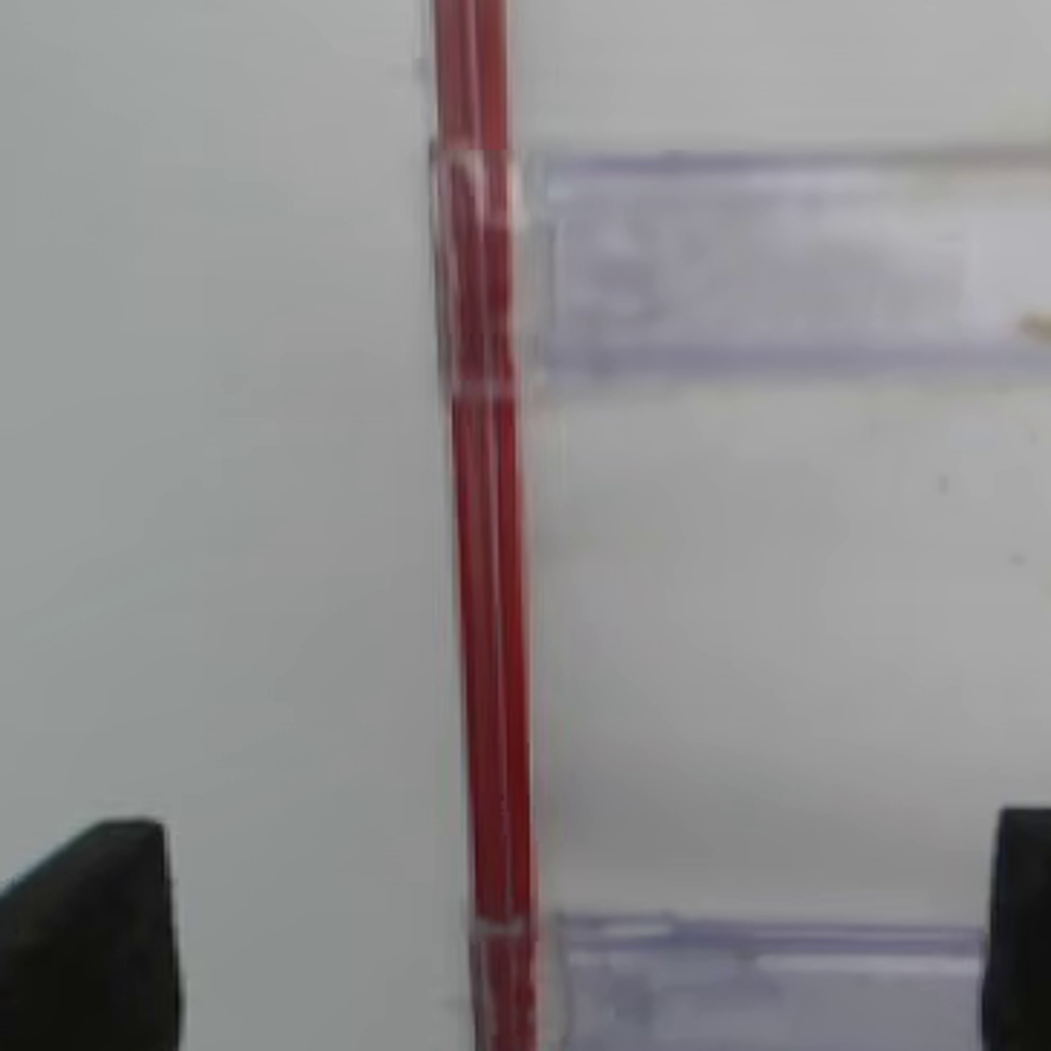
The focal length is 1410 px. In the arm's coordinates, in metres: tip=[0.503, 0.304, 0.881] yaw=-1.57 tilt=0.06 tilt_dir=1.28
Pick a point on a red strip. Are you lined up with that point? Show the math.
Red strip: pixel (482, 597)
Spot straight below the gripper: (614, 515)
Gap right in the image ~ -0.022 m
Gap up in the image ~ -0.014 m
Image right, in the arm's axes = (cos(yaw), sin(yaw)) = (cos(-1.57), sin(-1.57)) = (0.001, -1.000)
Image up, in the arm's axes = (-sin(yaw), cos(yaw)) = (1.000, 0.001)
Move = gap right * image right + gap up * image up = -0.022 * (0.001, -1.000) + (-0.014) * (1.000, 0.001) = (-0.014, 0.022) m
New position = tip + move = (0.503, 0.304) + (-0.014, 0.022) = (0.489, 0.326) m
Distance to move = sqrt((-0.014)**2 + 0.022**2) = 0.026 m
Lined up (within 0.02 m)? 0.026 >= 0.02, so no
